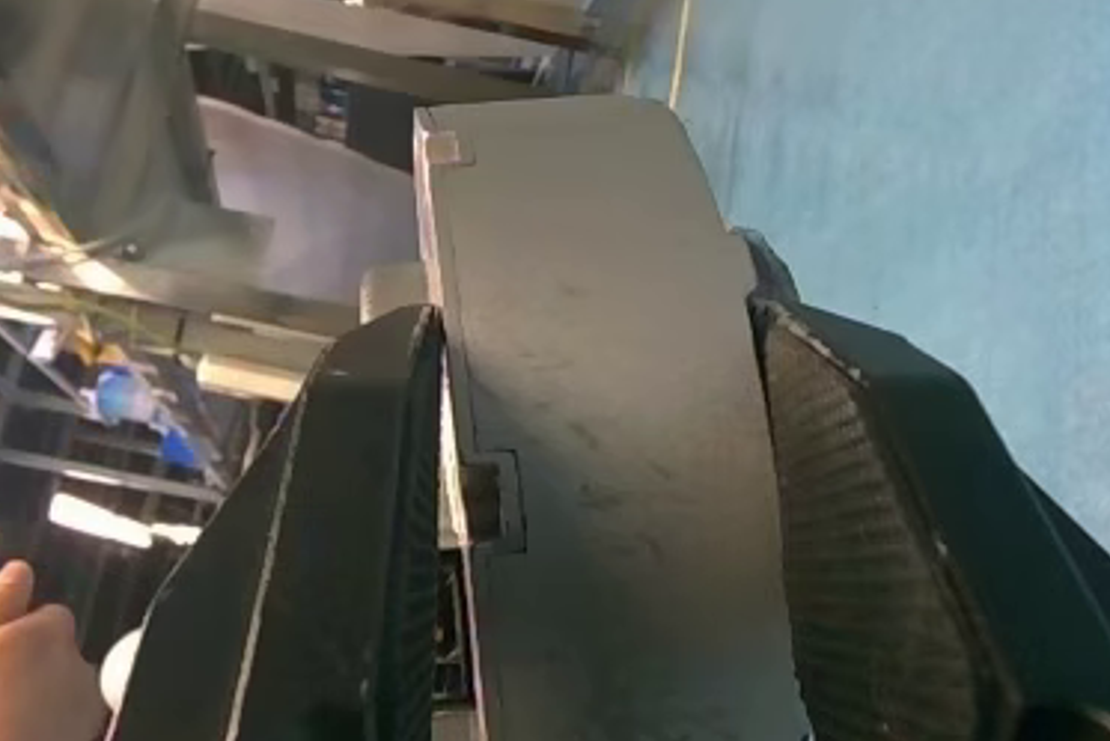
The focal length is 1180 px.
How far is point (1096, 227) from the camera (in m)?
0.344
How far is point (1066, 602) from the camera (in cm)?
6.4
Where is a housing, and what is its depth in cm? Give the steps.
Location: (599, 450)
Edge pixels: (457, 532), (776, 497)
Apparent size = √((776 − 457)² + (532 − 497)²) = 321 px
Actual size ≈ 2.4 cm
Distance = focal length × actual size / apparent size = 1180 × 2.4 / 321 = 8.8 cm
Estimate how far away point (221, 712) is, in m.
0.061
